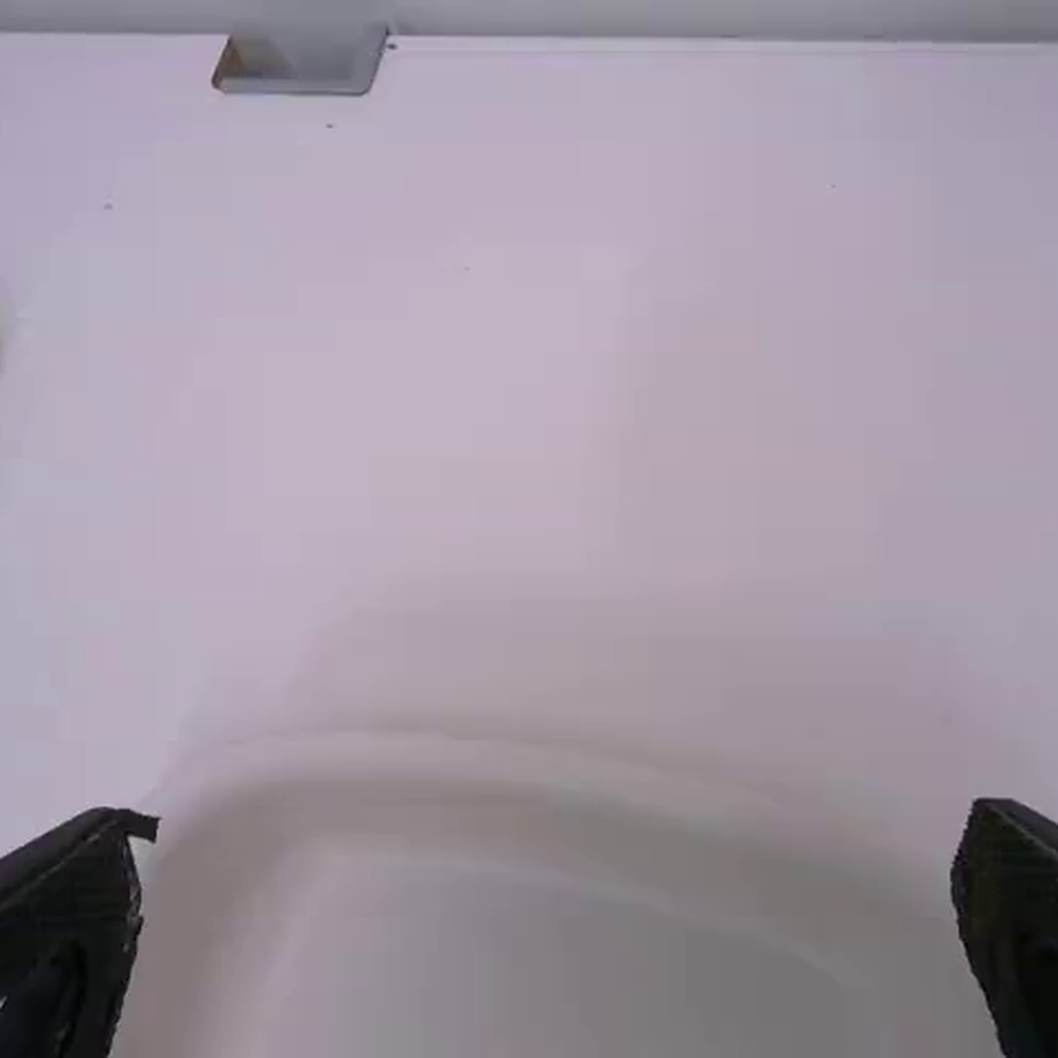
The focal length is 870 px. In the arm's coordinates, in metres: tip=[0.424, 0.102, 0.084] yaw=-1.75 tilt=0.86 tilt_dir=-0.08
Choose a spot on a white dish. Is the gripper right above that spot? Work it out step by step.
White dish: pixel (501, 774)
Where the gripper would land: (617, 884)
Offset right in the picture ≈ -0.021 m
Offset up in the picture ≈ 0.021 m
Picture right, in the arm's axes = (cos(yaw), sin(yaw)) = (cos(-1.75), sin(-1.75)) = (-0.178, -0.984)
Picture up, in the arm's axes = (-sin(yaw), cos(yaw)) = (0.984, -0.178)
Move = offset right * picture right + offset up * picture up = -0.021 * (-0.178, -0.984) + 0.021 * (0.984, -0.178) = (0.024, 0.017) m
Target = tip + move = (0.424, 0.102) + (0.024, 0.017) = (0.448, 0.119) m
Length of the move = sqrt(0.024^2 + 0.017^2) = 0.029 m
Lined up (within 0.02 m)? 0.029 >= 0.02, so no
